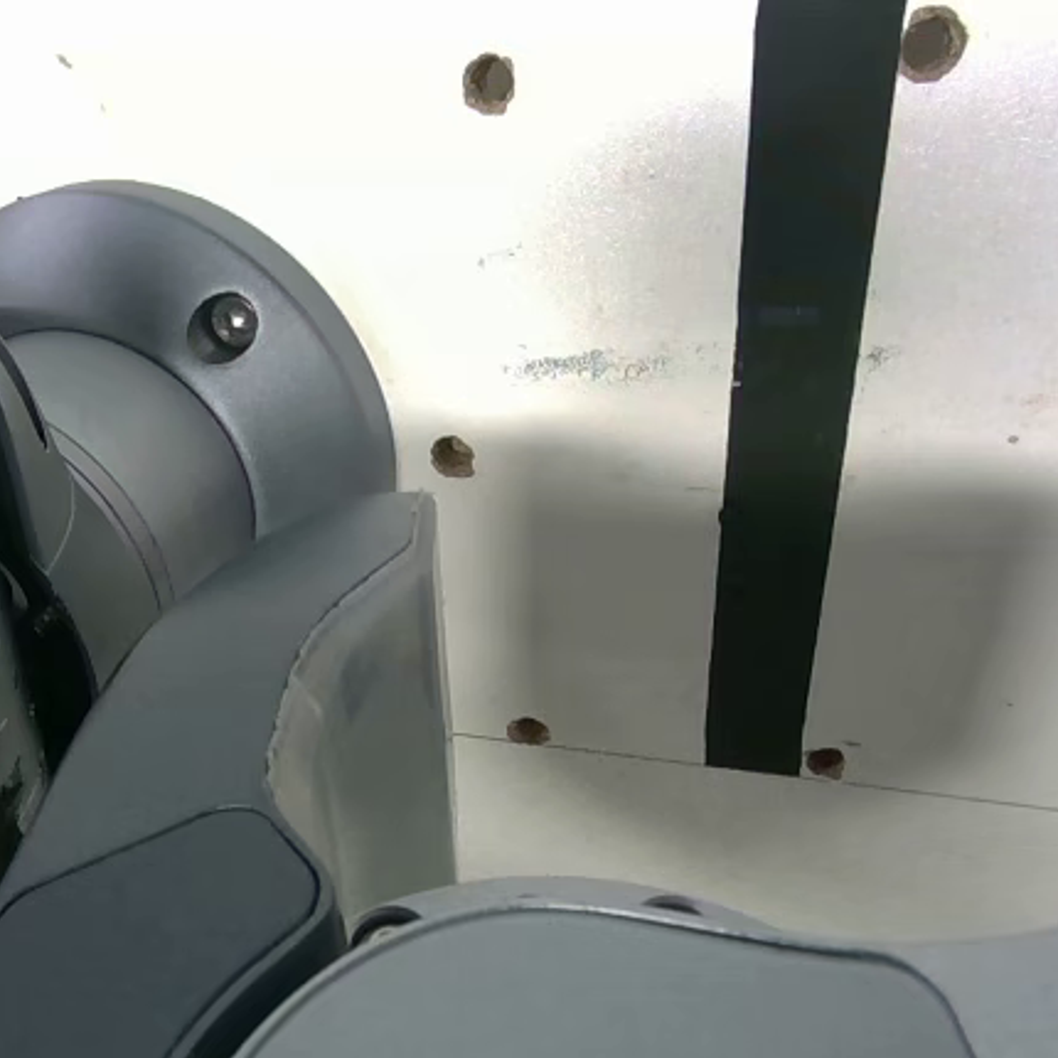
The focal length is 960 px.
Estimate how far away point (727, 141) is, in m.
0.149
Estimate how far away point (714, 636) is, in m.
0.197
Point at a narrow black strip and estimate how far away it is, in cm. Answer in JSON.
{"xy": [793, 372], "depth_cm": 16.5}
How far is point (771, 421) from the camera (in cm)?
17.0
